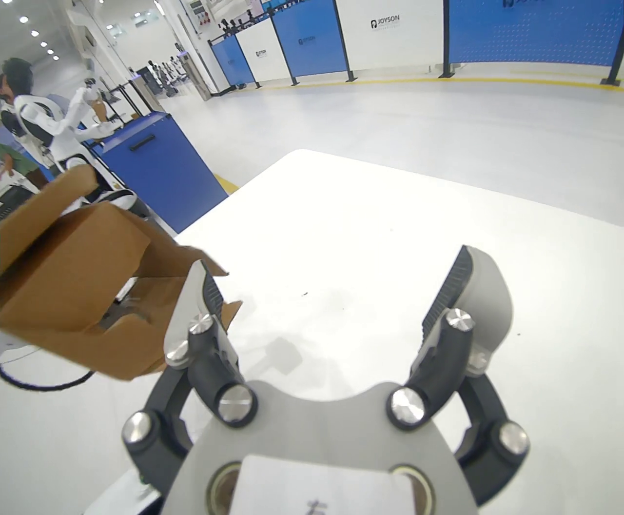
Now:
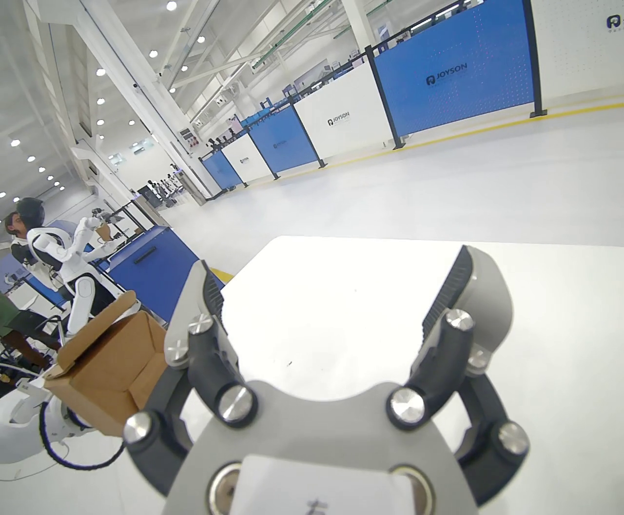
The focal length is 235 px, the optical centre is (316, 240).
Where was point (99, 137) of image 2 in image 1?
[99, 1]
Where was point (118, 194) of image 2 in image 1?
[115, 72]
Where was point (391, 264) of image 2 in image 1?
[439, 207]
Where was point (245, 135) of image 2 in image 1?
[267, 21]
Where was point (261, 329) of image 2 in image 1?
[272, 250]
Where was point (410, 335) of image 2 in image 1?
hidden
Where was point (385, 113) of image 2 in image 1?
[443, 28]
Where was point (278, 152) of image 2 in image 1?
[302, 50]
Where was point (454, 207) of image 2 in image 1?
[491, 161]
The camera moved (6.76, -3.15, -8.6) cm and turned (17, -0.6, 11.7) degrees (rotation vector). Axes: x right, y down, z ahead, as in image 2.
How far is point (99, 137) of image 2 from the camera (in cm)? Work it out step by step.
In image 1: (99, 1)
Lens distortion: too large to triangulate
Depth by eye: about 502.2 cm
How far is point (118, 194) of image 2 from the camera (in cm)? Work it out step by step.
In image 1: (115, 72)
Lens distortion: too large to triangulate
Depth by eye: about 532.6 cm
